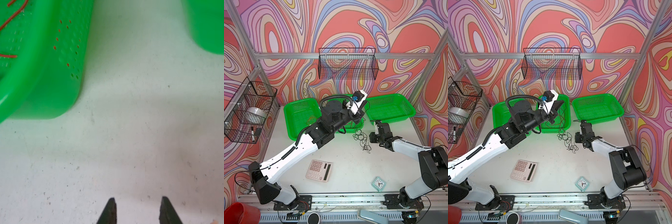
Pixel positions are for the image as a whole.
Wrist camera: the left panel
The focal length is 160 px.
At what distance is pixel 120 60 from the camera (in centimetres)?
19.1

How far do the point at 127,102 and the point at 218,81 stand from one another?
0.308ft

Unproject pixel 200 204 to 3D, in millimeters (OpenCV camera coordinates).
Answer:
(76, 74, 129)

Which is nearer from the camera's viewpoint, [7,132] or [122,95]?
[122,95]

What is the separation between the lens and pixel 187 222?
129mm

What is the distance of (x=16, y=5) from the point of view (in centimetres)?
27.6

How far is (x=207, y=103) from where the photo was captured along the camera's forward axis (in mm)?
145

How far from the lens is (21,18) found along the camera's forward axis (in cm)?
26.3

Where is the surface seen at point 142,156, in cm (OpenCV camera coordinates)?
(3.1, 4.0, 15.6)

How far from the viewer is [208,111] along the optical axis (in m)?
0.143

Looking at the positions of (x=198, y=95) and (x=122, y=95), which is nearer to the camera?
(x=198, y=95)

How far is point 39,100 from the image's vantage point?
141 millimetres

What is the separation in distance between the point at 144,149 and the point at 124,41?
12.1 cm

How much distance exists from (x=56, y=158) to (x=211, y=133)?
6.38 inches

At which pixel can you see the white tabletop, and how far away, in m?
(163, 144), 0.151 m

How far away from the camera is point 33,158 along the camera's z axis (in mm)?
199

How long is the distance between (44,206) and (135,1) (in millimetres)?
242

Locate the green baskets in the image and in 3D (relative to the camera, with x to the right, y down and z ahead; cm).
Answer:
[52,89], at (-4.8, -1.8, 14.7)
